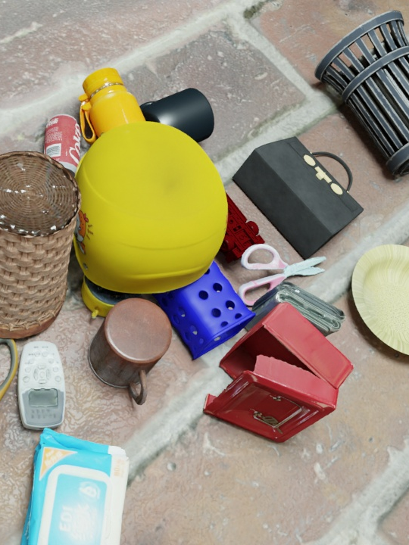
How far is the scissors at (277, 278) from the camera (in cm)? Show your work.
Edges: (240, 297), (325, 257)
Physical size parallel to the image plane ≈ 14.0 cm
Apparent size = √((325 − 240)² + (297 − 257)²) = 94 px
Focal length ≈ 690 px
Depth = focal length × physical size / apparent size = 690 × 14.0 / 94 = 102.8 cm
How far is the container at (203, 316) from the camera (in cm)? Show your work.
Edges: (189, 284), (225, 341)
Physical size parallel to the image plane ≈ 9.4 cm
Apparent size = √((225 − 189)² + (341 − 284)²) = 67 px
Depth = focal length × physical size / apparent size = 690 × 9.4 / 67 = 96.8 cm
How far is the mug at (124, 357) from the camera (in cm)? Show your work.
Edges: (150, 301), (112, 386)
Physical size parallel to the image plane ≈ 12.0 cm
Apparent size = √((150 − 112)² + (386 − 301)²) = 93 px
Depth = focal length × physical size / apparent size = 690 × 12.0 / 93 = 89.0 cm
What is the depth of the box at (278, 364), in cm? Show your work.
Edges: (304, 317), (210, 416)
Physical size parallel to the image plane ≈ 17.8 cm
Apparent size = √((304 − 210)² + (416 − 317)²) = 137 px
Depth = focal length × physical size / apparent size = 690 × 17.8 / 137 = 89.6 cm
